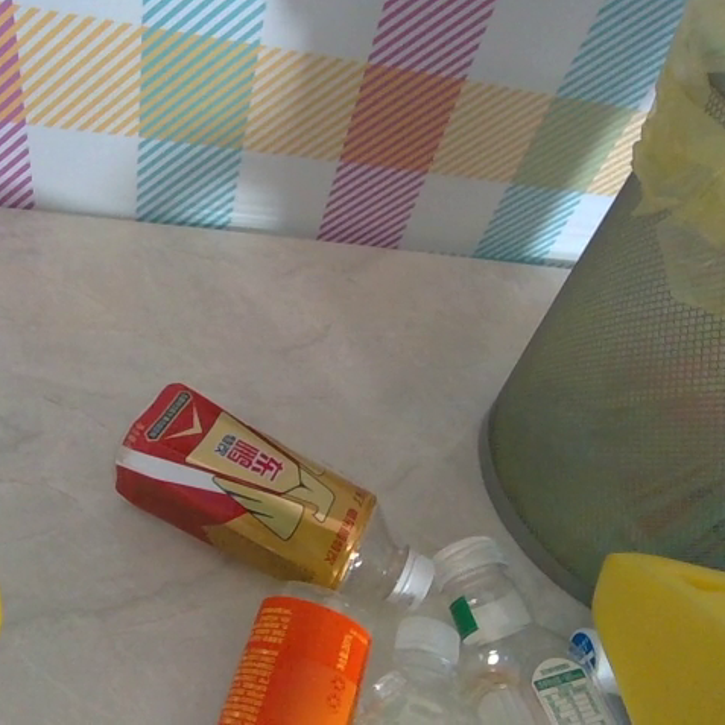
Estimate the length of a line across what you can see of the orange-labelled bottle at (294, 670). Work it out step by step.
Physical span ≈ 5.5 cm
Edge pixels: (242, 656), (359, 689)
Apparent span = √((359 − 242)² + (689 − 656)²) = 122 px
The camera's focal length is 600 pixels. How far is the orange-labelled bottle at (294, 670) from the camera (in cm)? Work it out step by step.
Distance from the camera = focal length × physical span / apparent span = 600 × 5.5 / 122 = 27.0 cm
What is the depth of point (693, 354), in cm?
26.1
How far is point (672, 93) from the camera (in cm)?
25.5
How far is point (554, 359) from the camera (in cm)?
35.8
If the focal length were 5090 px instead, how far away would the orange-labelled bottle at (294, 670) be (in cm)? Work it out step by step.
Distance from the camera = focal length × physical span / apparent span = 5090 × 5.5 / 122 = 229.5 cm
